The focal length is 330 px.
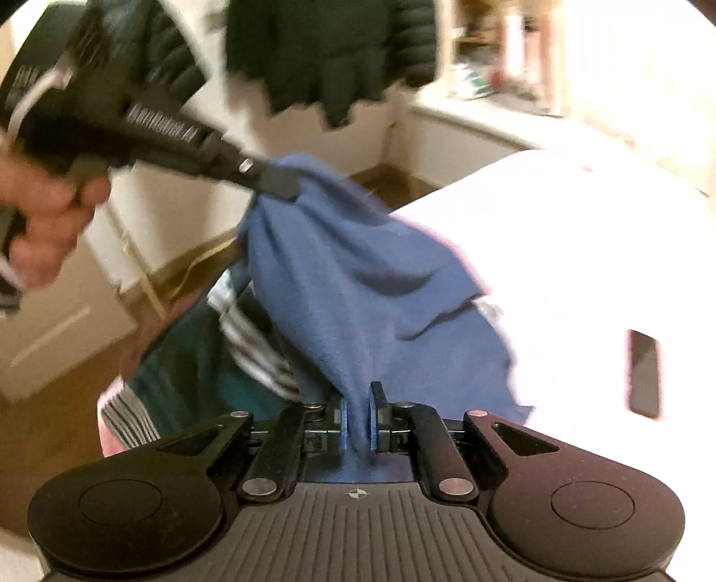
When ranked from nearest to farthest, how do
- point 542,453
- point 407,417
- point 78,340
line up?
point 542,453, point 407,417, point 78,340

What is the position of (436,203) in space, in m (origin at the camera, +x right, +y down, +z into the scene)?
(0.134, -0.190, 0.557)

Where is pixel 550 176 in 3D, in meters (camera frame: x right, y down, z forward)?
(0.458, -0.326, 0.661)

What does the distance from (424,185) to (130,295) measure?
55.59 inches

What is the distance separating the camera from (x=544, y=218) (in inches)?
21.00

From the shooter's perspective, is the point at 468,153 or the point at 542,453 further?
the point at 468,153

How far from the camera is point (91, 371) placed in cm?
94.7

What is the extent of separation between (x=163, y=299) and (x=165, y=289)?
0.051m

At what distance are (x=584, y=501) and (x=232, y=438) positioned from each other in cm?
8.0

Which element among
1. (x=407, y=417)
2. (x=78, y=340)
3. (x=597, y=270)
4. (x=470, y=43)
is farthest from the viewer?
(x=470, y=43)

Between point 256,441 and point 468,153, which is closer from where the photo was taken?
point 256,441

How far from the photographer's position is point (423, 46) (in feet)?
1.839

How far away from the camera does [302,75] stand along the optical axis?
22.93 inches

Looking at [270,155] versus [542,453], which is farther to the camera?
[270,155]

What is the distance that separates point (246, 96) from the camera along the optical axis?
99.0 cm

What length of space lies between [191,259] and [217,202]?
26.8 cm

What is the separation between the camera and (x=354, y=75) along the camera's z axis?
0.608 meters

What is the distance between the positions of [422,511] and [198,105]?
1264 millimetres

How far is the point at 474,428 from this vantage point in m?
0.082

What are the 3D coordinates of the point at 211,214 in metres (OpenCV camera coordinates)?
(-0.604, -0.393, 1.221)

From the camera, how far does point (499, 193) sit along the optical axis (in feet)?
1.933

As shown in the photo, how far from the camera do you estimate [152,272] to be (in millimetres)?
1186

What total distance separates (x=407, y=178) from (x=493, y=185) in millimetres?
1010
